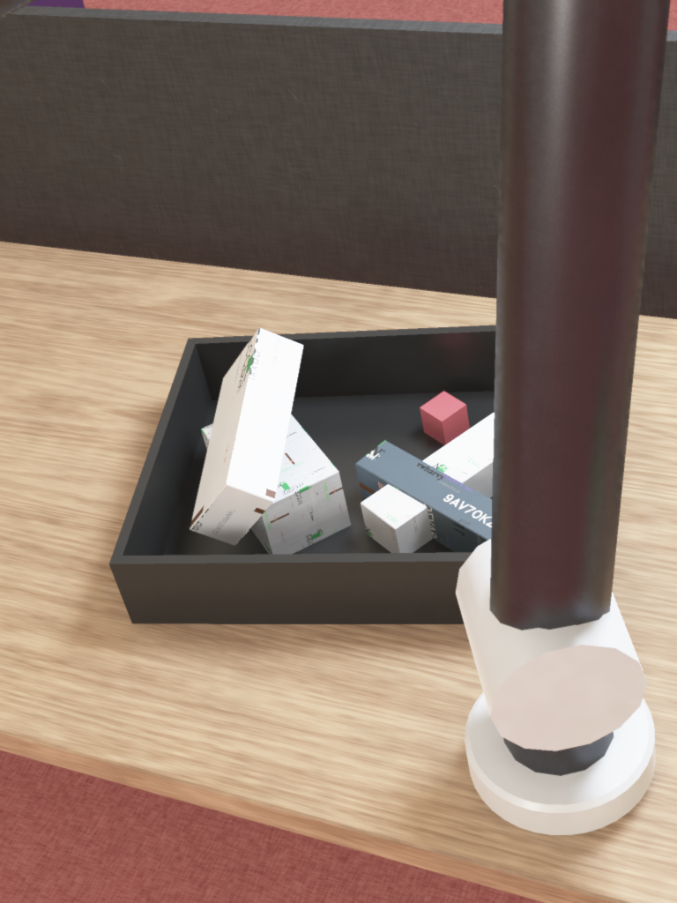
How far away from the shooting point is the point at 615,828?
1.05 meters

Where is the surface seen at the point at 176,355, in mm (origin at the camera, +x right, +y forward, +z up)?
(-169, 1558, 100)

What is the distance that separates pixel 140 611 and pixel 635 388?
0.50m

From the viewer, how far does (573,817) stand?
3.410 feet

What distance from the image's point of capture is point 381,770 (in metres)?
1.13

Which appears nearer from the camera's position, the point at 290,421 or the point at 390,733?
the point at 390,733

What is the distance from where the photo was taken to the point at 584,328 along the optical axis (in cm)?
79.9

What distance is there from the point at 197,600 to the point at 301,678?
11.3cm

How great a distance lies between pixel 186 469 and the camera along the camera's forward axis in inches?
55.33

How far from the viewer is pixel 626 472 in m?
1.32

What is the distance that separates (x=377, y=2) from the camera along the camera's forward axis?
3763mm

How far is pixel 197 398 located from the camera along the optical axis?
1445 millimetres

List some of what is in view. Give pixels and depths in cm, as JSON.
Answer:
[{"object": "cube", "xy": [444, 418], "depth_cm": 136.2}]

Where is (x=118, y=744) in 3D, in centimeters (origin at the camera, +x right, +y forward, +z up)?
(-17.5, 118.7, -23.3)

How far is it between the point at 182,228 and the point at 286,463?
0.57 meters

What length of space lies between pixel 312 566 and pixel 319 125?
1.924 feet

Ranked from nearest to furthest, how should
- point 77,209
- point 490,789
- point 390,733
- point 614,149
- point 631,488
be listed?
point 614,149 < point 490,789 < point 390,733 < point 631,488 < point 77,209

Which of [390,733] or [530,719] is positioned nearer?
[530,719]
